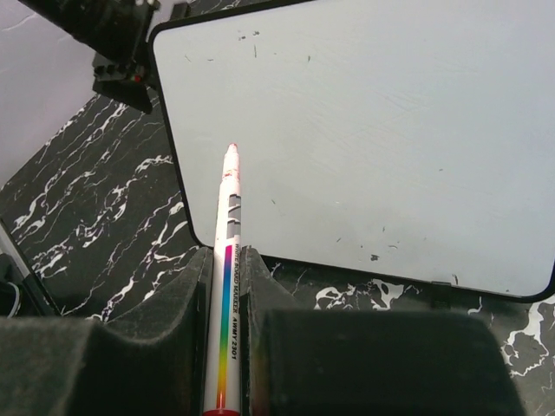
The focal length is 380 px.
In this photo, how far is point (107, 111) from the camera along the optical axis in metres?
0.617

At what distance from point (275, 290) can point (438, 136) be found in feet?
0.619

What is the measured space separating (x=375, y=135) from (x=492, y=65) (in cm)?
7.4

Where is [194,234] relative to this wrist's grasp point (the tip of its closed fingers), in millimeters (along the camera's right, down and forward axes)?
(-65, 8, 232)

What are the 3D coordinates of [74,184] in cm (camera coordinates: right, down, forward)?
(-30.8, -3.6, 54.4)

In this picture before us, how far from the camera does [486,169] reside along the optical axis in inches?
9.46

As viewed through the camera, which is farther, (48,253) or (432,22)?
(48,253)

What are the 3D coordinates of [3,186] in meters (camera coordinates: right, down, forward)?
(-0.473, -0.037, 0.607)

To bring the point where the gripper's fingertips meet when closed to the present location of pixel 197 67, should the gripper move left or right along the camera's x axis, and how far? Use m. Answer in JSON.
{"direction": "left", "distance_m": 0.043}

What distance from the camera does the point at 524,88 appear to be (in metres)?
0.216

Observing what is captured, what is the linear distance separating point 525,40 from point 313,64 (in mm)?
116

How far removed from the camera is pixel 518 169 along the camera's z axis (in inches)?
9.21

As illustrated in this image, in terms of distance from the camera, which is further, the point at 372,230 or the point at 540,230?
the point at 372,230

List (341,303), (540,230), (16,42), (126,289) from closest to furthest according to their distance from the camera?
(540,230)
(341,303)
(126,289)
(16,42)

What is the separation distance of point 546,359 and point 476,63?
8.08 inches

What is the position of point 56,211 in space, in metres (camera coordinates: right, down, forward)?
(-0.324, 0.006, 0.524)

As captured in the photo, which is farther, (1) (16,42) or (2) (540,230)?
(1) (16,42)

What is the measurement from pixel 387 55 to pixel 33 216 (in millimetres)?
540

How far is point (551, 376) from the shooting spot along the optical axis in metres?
0.265

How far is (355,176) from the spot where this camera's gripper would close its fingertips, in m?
0.155

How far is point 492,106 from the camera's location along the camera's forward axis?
0.225 metres

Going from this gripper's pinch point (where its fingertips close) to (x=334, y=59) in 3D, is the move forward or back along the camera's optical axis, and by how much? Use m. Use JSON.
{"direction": "forward", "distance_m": 0.101}

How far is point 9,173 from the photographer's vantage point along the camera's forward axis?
2.143ft

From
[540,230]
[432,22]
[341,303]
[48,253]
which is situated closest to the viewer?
[432,22]

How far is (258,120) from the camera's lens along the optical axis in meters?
0.289

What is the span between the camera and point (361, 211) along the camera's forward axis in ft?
0.942

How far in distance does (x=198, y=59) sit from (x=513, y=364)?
0.321 m
